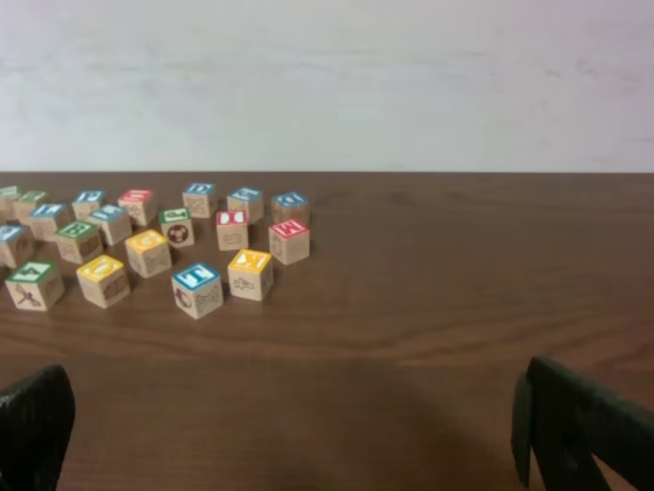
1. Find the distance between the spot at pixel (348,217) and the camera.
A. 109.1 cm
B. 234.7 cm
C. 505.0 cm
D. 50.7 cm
D. 50.7 cm
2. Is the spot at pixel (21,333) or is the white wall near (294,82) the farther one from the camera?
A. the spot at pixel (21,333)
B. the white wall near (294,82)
B. the white wall near (294,82)
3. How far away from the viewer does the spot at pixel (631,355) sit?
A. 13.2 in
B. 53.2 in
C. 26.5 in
A. 13.2 in
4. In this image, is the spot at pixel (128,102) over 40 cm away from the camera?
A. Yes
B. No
A. Yes
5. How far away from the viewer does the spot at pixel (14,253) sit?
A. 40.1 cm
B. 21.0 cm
A. 40.1 cm
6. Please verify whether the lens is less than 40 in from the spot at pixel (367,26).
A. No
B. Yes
B. Yes
